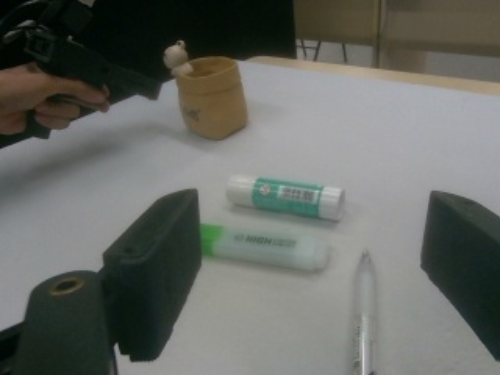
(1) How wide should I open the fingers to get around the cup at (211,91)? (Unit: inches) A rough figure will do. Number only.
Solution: 3
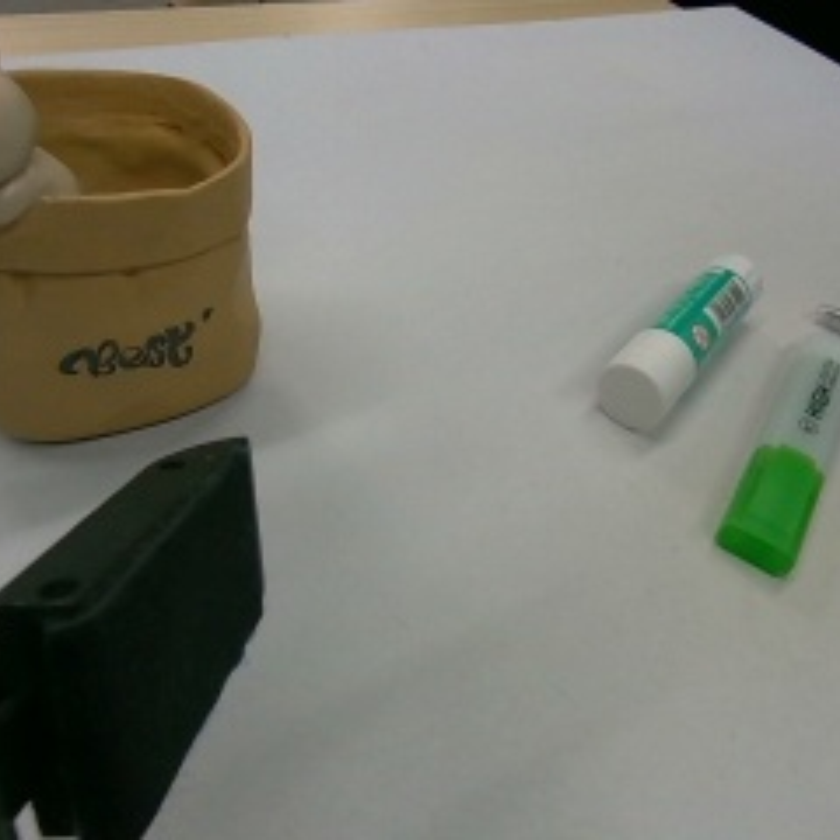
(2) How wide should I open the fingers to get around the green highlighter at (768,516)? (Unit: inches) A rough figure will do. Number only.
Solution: 1
